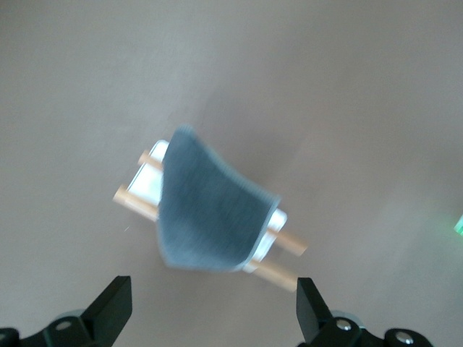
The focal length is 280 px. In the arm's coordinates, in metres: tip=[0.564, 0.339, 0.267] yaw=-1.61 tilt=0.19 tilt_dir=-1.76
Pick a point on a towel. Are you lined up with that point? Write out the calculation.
Towel: pixel (210, 217)
Spot straight below the gripper: (200, 222)
Offset right in the picture ~ 0.011 m
Offset up in the picture ~ 0.004 m
Picture right, in the arm's axes = (cos(yaw), sin(yaw)) = (cos(-1.61), sin(-1.61)) = (-0.039, -0.999)
Picture up, in the arm's axes = (-sin(yaw), cos(yaw)) = (0.999, -0.039)
Move = offset right * picture right + offset up * picture up = 0.011 * (-0.039, -0.999) + 0.004 * (0.999, -0.039) = (0.004, -0.011) m
Goal = tip + move = (0.564, 0.339) + (0.004, -0.011) = (0.568, 0.328) m
Length of the move = sqrt(0.004**2 + (-0.011)**2) = 0.012 m
Lined up (within 0.02 m)? 0.012 < 0.02, so yes
